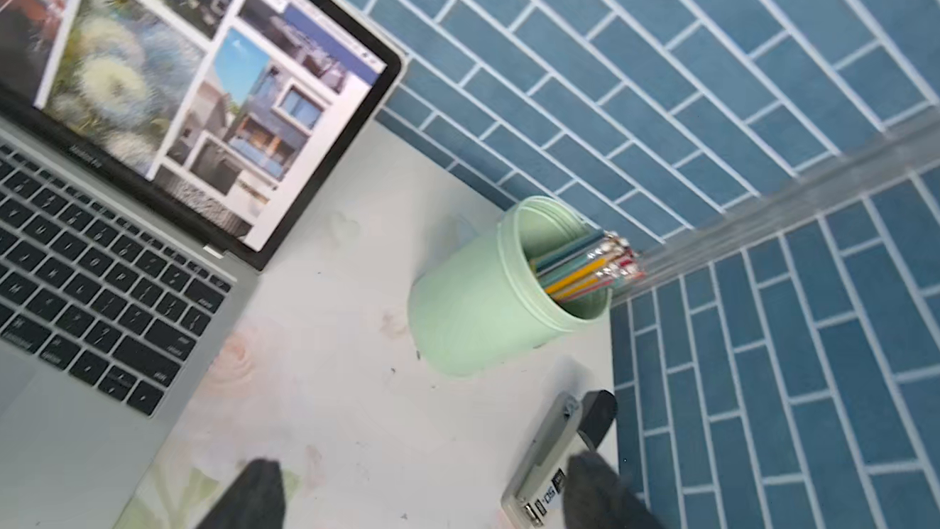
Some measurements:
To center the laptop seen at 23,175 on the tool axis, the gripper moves 277 millimetres to the left and 47 millimetres down.
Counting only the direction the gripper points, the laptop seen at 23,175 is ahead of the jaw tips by 244 millimetres.
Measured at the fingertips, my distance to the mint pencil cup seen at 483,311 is 310 millimetres.
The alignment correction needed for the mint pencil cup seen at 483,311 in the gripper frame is 57 millimetres to the right and 166 millimetres down.
